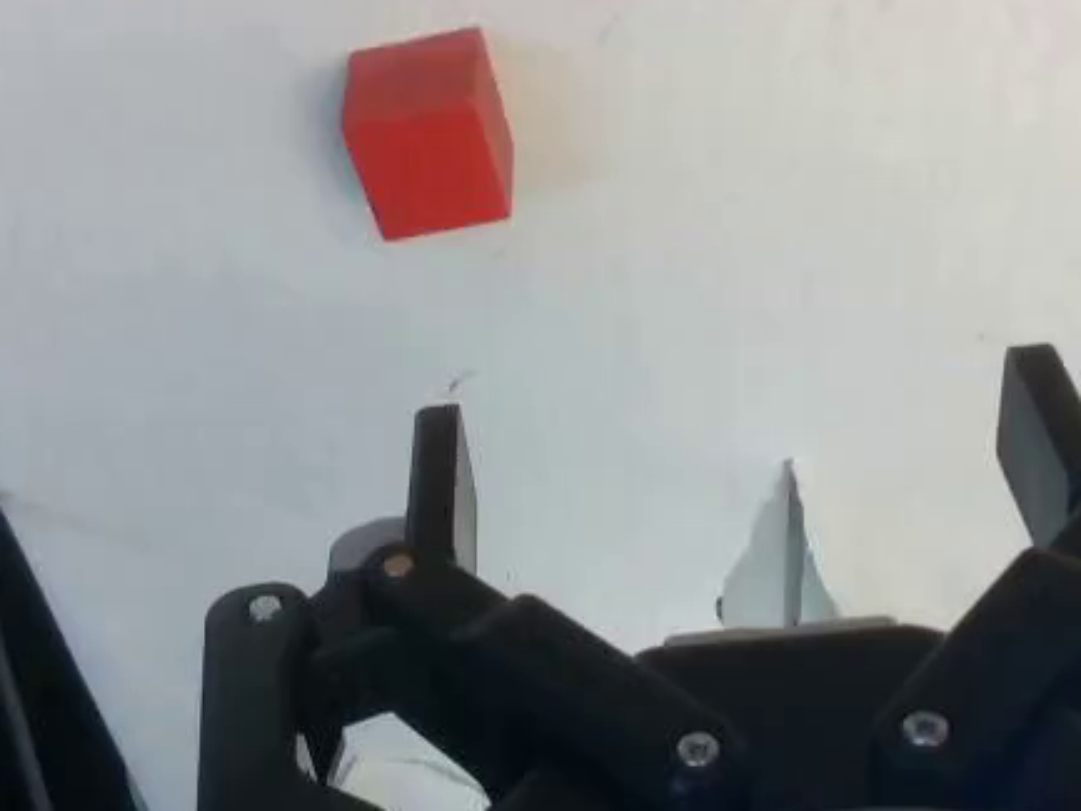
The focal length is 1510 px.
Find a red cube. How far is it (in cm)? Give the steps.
Location: (425, 113)
Edges: (408, 43), (446, 229)
Span in the image = √((446 - 408)² + (229 - 43)²) = 190 px
Physical span ≈ 6.6 cm
Distance from the camera = focal length × physical span / span in the image = 1510 × 6.6 / 190 = 52.5 cm
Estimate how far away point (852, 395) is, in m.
0.67
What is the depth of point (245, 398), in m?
0.68
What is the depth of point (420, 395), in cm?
67.5
